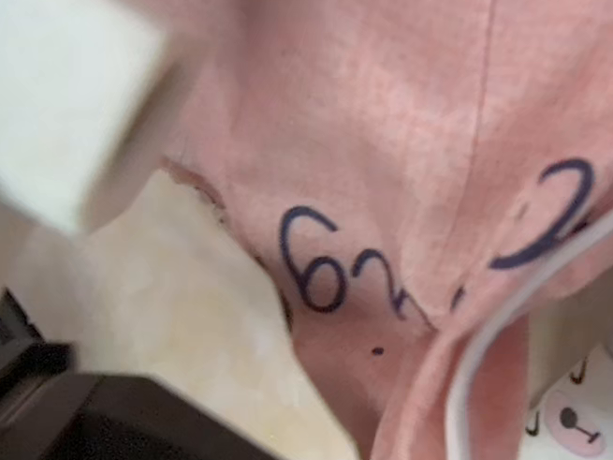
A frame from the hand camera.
Looking at this photo, what's the depth of point (370, 308)? Report lengths in centimetres.
14.4
Roughly how much farther back than point (63, 68) is point (282, 274)? Report lengths in centimetres.
7.8
Is point (563, 234) nearer the camera than point (276, 42) is?
Yes
